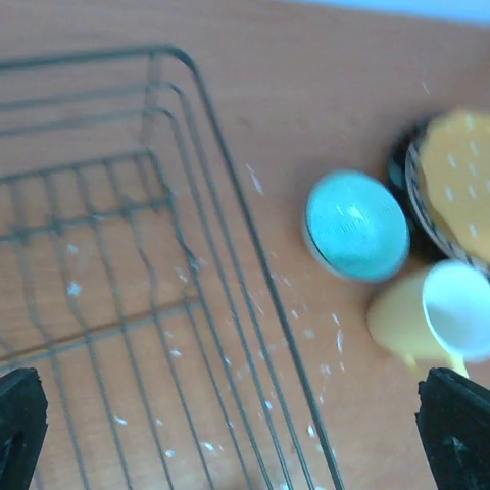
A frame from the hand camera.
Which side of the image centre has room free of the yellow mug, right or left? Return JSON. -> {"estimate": "left"}
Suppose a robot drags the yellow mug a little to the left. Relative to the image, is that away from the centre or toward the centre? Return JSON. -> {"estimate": "toward the centre"}
